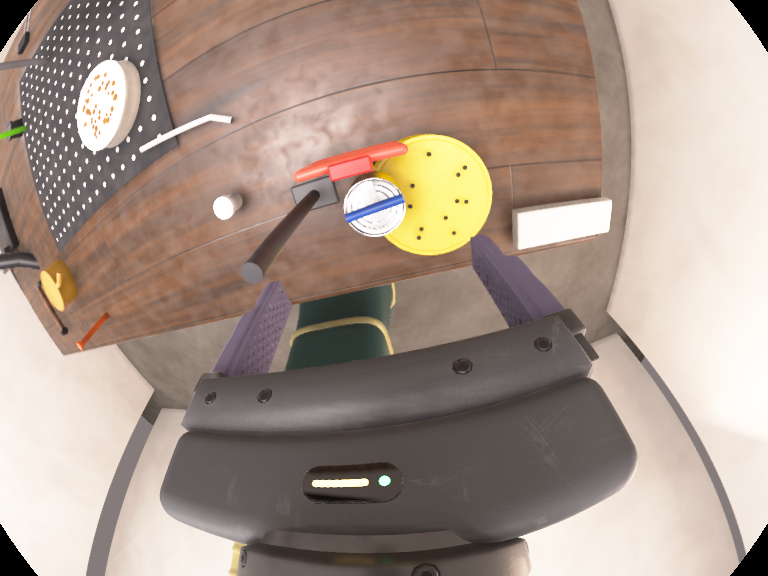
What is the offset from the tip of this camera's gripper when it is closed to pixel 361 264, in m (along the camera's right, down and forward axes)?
(-0.029, -0.027, 0.253)

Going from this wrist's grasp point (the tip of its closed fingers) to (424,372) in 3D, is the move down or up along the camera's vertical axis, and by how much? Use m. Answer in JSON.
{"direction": "down", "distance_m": 0.028}

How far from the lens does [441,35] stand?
0.757 feet

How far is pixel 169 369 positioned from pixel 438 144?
2414 millimetres

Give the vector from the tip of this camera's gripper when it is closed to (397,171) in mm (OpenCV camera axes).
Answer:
(20, -126, 141)

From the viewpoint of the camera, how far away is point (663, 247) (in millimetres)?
858

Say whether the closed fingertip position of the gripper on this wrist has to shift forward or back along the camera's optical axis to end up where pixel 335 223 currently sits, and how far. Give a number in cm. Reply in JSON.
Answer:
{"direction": "forward", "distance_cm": 21.7}

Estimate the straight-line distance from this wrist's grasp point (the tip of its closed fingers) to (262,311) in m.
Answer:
0.065

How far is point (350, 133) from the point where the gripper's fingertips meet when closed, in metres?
0.243

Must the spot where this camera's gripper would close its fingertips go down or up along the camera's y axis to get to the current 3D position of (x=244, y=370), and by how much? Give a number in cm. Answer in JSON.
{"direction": "down", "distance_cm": 4.2}

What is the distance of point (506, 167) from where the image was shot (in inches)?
12.97

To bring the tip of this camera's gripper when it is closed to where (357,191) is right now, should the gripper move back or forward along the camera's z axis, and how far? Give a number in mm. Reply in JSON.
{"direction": "forward", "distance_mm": 102}

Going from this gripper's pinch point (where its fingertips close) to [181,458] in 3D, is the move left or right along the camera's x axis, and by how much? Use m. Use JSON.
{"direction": "left", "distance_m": 0.047}

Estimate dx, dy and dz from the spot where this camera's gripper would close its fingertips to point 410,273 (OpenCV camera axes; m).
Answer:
(0.046, -0.014, 0.265)

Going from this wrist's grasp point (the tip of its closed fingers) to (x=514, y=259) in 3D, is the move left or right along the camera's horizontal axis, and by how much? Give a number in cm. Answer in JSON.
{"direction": "right", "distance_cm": 6.3}

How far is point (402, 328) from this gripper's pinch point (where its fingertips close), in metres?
1.322

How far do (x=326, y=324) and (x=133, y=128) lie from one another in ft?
2.051

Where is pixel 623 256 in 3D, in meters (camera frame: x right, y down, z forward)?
(1.484, -0.195, 1.212)

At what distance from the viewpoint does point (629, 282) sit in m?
1.192

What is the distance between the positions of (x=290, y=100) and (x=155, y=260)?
37.5 cm
